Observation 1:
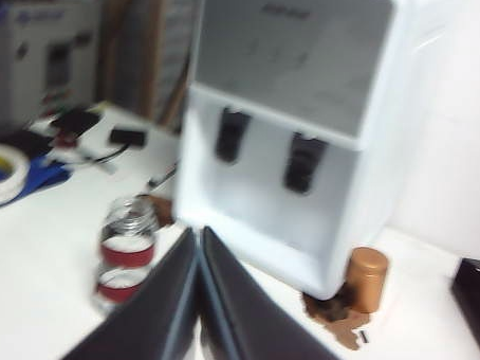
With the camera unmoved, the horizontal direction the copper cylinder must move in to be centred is left.
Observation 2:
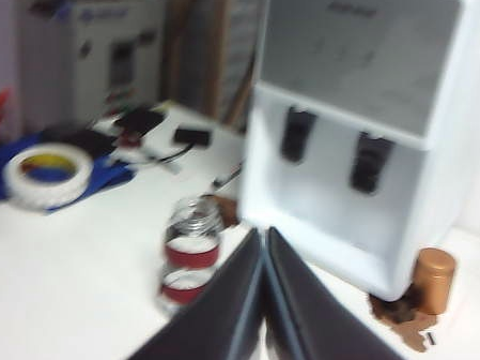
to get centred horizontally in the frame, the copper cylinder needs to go left.
